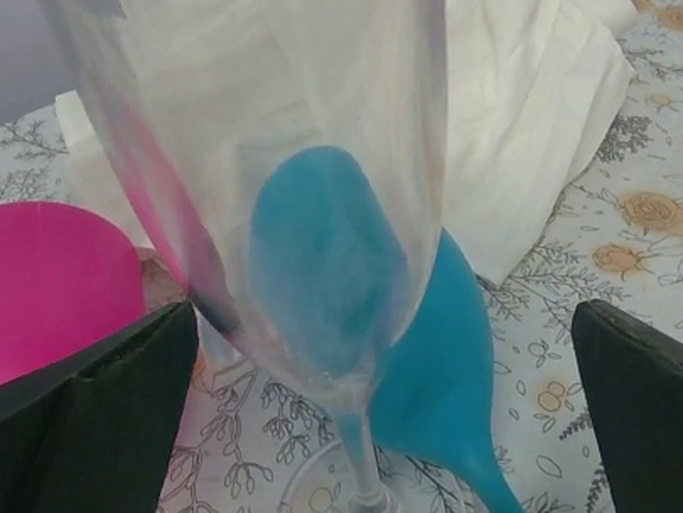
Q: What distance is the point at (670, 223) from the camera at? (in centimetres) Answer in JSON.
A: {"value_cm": 30.7}
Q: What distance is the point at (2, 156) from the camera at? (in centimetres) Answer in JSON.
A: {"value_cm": 41.2}
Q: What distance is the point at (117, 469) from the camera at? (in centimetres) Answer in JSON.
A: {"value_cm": 11.2}
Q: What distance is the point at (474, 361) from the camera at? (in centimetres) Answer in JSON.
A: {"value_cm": 20.7}
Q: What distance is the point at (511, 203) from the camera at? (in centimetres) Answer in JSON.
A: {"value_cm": 30.5}
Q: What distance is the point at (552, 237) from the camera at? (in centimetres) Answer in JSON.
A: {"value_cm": 31.0}
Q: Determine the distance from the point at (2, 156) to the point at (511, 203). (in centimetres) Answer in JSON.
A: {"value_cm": 30.7}
